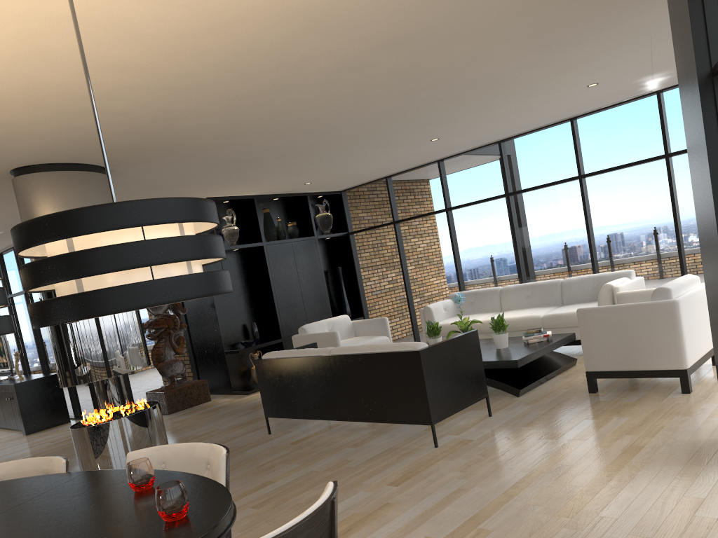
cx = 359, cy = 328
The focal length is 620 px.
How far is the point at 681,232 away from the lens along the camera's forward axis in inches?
272

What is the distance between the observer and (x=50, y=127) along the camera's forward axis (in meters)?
4.18

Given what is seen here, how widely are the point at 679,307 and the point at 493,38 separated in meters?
2.46

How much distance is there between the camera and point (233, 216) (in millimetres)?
8784

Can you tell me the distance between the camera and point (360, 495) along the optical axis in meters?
3.95

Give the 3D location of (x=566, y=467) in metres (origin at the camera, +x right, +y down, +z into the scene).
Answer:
(1.27, 0.85, 3.78)

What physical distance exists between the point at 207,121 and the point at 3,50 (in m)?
1.90

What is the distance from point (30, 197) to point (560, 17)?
13.8ft

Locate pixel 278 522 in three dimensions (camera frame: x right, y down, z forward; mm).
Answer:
(-486, 1180, 3750)

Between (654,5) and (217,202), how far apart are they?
6.06m

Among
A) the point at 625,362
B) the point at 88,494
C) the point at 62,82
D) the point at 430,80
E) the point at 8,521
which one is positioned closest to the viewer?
the point at 8,521

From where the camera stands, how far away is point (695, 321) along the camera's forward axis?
5.01m

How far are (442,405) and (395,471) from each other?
70 cm

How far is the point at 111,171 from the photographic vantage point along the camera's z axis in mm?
5806

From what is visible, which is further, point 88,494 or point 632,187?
point 632,187

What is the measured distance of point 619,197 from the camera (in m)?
7.28

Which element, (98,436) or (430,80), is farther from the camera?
(98,436)

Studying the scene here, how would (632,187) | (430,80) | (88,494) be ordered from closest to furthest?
(88,494), (430,80), (632,187)

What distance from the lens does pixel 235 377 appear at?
8814 millimetres

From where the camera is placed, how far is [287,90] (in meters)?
4.32

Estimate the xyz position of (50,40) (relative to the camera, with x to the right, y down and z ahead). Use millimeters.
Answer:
(-1456, -1355, 2917)

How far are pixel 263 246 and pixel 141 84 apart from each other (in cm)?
522
